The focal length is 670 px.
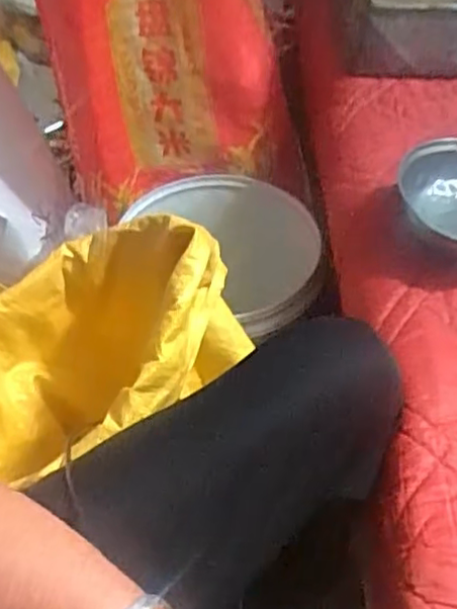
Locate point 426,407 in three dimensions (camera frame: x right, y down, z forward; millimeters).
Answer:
(142, 74, 472)

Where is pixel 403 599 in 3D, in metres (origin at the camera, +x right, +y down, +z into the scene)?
(0.108, 0.182, 0.398)

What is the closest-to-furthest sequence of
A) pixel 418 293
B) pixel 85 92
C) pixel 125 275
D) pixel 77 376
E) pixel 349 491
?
pixel 349 491, pixel 418 293, pixel 125 275, pixel 77 376, pixel 85 92

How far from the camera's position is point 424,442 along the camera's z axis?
459 millimetres

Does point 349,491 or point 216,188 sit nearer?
point 349,491

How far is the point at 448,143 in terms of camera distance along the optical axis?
628 mm

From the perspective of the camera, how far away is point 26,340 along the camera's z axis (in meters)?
0.726

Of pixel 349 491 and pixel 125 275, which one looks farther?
pixel 125 275

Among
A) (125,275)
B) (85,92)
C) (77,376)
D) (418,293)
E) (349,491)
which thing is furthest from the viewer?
(85,92)

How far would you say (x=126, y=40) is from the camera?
2.824 feet

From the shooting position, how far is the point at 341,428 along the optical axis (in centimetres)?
45.4

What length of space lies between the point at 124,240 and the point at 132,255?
0.017 meters

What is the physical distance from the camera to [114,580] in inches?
12.30

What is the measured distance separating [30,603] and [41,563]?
18mm

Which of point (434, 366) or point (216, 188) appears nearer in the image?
point (434, 366)

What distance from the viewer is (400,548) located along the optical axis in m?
0.420

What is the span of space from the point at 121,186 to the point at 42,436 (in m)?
0.411

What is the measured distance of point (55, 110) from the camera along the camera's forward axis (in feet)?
6.304

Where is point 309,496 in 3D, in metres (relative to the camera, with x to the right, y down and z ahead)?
(0.057, 0.135, 0.463)

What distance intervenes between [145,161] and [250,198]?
157mm

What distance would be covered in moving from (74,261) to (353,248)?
0.281m

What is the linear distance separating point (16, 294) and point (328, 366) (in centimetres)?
36.1

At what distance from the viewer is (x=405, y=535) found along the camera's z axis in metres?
0.422
